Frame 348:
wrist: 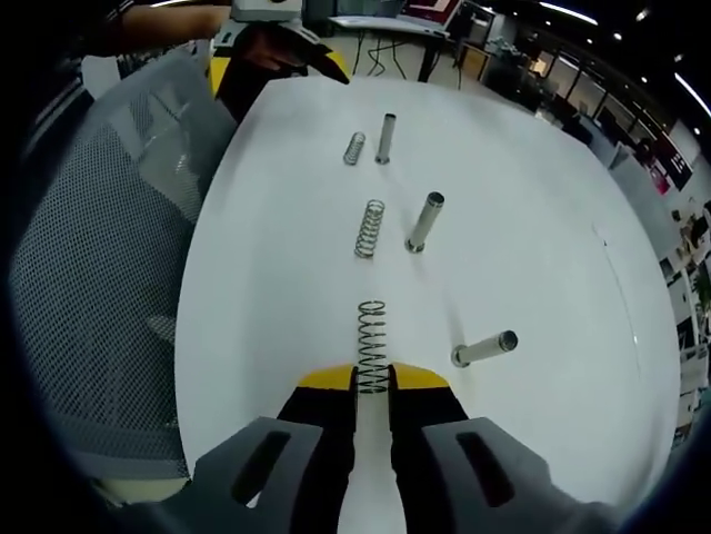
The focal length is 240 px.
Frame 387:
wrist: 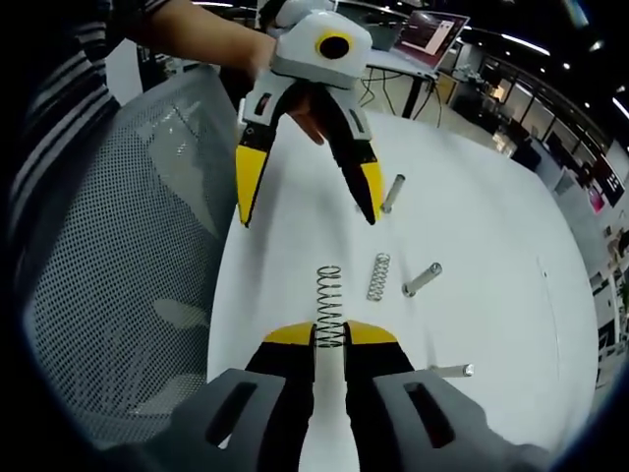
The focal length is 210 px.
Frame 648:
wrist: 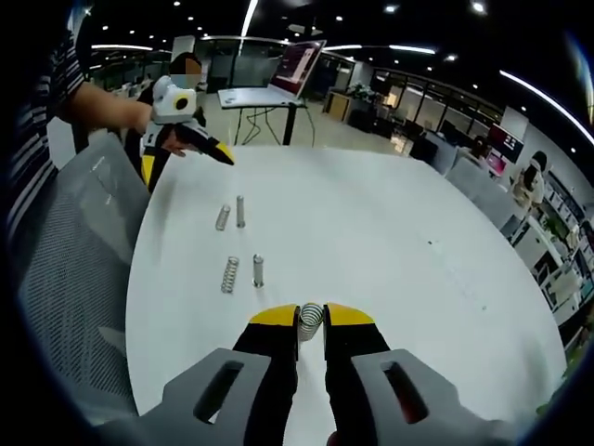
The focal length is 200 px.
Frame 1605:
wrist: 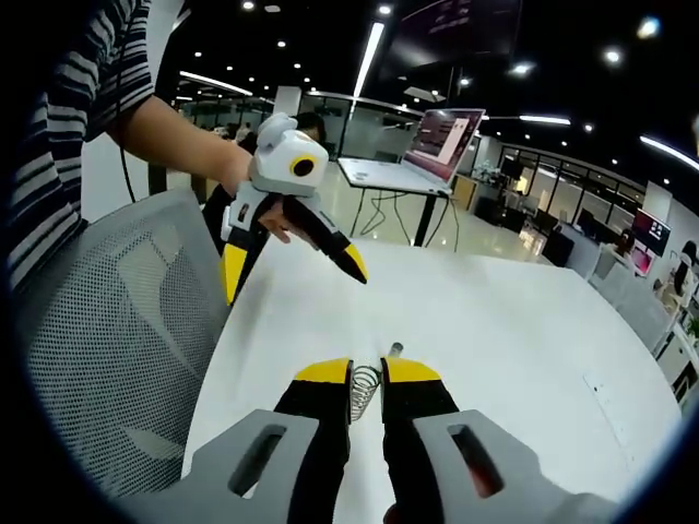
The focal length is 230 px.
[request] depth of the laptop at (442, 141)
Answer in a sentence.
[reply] Relative to the camera, the laptop at (442, 141) sits at a depth of 57.7 cm.
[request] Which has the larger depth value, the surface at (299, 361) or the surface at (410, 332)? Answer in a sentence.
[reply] Checking the surface at (299, 361) against the surface at (410, 332), the farther from the camera turns out to be the surface at (410, 332).
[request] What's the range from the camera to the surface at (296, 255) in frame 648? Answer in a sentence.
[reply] The camera is separated from the surface at (296, 255) in frame 648 by 30.3 cm.
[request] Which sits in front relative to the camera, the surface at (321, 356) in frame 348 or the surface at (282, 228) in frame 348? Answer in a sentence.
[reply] Between the surface at (321, 356) in frame 348 and the surface at (282, 228) in frame 348, the one closer to the camera is the surface at (321, 356) in frame 348.
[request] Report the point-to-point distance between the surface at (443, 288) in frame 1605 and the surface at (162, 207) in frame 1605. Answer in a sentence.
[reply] A string stretched from the surface at (443, 288) in frame 1605 to the surface at (162, 207) in frame 1605 would measure 47.0 cm.
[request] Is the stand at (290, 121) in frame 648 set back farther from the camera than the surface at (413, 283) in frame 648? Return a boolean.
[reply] True
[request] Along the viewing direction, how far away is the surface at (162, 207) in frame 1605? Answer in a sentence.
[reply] The distance between the lens and the surface at (162, 207) in frame 1605 is 18.9 cm.
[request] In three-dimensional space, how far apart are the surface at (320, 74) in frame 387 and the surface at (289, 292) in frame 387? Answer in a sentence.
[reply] distance from the surface at (320, 74) in frame 387 to the surface at (289, 292) in frame 387 is roughly 19.7 cm
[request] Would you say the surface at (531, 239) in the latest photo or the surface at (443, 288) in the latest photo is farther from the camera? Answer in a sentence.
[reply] Comparing the surface at (443, 288) in the latest photo and the surface at (531, 239) in the latest photo, the more distant object is the surface at (531, 239) in the latest photo.
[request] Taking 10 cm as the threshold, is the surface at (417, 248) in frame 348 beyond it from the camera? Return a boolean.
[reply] True
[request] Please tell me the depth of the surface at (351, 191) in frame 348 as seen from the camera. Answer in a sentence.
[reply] Seen from the camera, the surface at (351, 191) in frame 348 lies at a depth of 21.9 cm.
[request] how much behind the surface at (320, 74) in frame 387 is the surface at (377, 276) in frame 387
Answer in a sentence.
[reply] Taking the surface at (320, 74) in frame 387 as the reference, the surface at (377, 276) in frame 387 is farther away by 7.9 cm.
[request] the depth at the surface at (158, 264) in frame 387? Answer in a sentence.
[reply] The z-distance from the camera to the surface at (158, 264) in frame 387 is 15.7 cm.
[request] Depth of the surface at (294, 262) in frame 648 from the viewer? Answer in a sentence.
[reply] The surface at (294, 262) in frame 648 sits 29.2 cm from the camera.
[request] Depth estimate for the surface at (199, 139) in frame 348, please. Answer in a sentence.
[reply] From the lens, the surface at (199, 139) in frame 348 is about 21.2 cm away.
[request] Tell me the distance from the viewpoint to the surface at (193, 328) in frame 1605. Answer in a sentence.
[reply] The distance from the camera to the surface at (193, 328) in frame 1605 comes out to 21.3 cm.
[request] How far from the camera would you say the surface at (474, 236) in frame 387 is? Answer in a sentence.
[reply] The distance from the camera to the surface at (474, 236) in frame 387 comes out to 26.9 cm.
